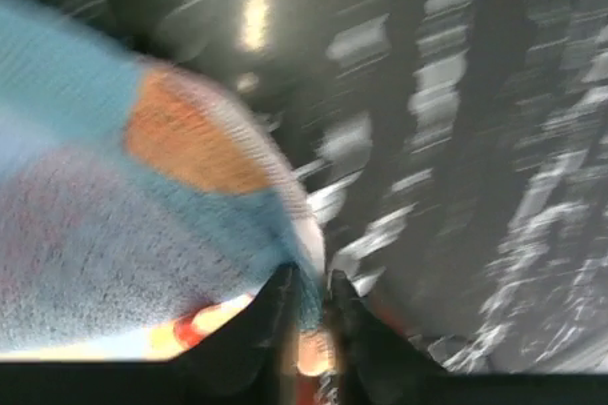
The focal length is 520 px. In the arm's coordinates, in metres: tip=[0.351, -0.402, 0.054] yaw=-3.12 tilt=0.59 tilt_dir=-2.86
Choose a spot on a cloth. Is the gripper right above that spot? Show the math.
Cloth: at (84, 193)
Where the gripper would land: (311, 272)
Gap right in the image ≈ -0.048 m
Gap up in the image ≈ 0.028 m
Image right, in the arm's axes = (cos(yaw), sin(yaw)) = (cos(-3.12), sin(-3.12)) = (-1.000, -0.022)
Image up, in the arm's axes = (-sin(yaw), cos(yaw)) = (0.022, -1.000)
Move = gap right * image right + gap up * image up = -0.048 * (-1.000, -0.022) + 0.028 * (0.022, -1.000) = (0.049, -0.027) m
New position = tip + move = (0.351, -0.402) + (0.049, -0.027) = (0.400, -0.429) m
Length of the move = sqrt(0.049^2 + (-0.027)^2) = 0.056 m
Lined up (within 0.02 m)? 0.056 >= 0.02, so no
